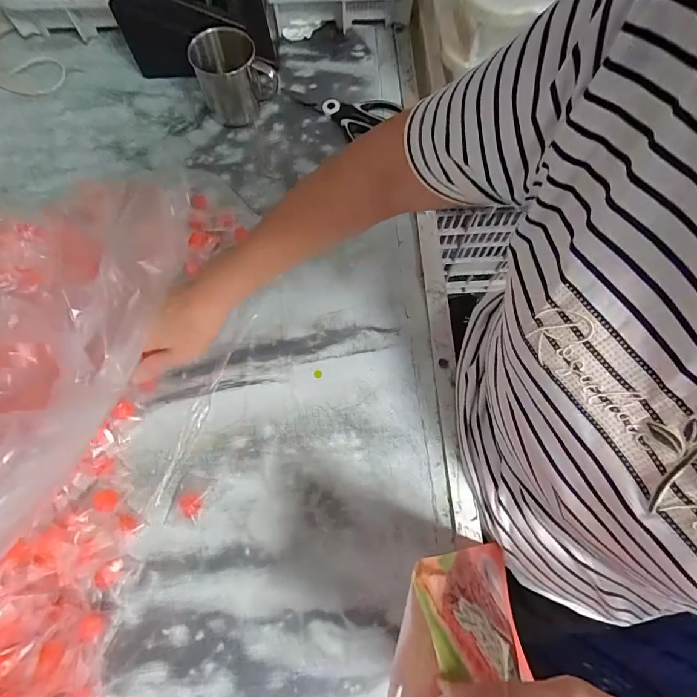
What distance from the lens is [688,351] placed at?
194mm

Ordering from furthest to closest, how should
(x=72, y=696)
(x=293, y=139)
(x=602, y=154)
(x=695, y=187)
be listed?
(x=293, y=139)
(x=72, y=696)
(x=602, y=154)
(x=695, y=187)

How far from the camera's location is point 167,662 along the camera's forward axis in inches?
13.36

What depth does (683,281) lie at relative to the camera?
18.8 centimetres

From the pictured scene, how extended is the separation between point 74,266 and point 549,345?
1.544ft

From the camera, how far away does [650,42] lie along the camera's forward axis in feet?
0.587

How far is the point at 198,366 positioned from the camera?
434mm

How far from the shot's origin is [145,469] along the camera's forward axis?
0.396 metres

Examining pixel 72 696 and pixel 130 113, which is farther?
pixel 130 113

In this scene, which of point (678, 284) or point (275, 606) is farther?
point (275, 606)

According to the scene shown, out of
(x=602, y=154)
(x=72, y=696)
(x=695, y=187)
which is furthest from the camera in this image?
(x=72, y=696)

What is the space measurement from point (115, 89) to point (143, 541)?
61.7 cm

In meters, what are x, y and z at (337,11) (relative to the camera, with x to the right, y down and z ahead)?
(-0.016, -0.499, 0.578)

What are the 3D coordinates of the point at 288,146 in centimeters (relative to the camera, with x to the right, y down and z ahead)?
(-8.3, -27.7, 53.6)

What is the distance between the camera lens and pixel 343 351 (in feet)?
1.430

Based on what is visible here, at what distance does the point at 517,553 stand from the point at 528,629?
1.817 ft

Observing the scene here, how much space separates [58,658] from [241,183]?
51.8 cm

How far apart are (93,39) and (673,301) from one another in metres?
0.827

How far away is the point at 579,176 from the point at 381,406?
0.884 ft

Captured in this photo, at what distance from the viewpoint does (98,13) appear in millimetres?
566

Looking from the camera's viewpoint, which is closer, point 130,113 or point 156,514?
point 156,514

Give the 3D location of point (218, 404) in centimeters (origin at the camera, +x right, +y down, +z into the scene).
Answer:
(-14.0, 6.0, 41.8)

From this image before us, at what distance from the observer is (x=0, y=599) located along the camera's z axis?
0.308 metres
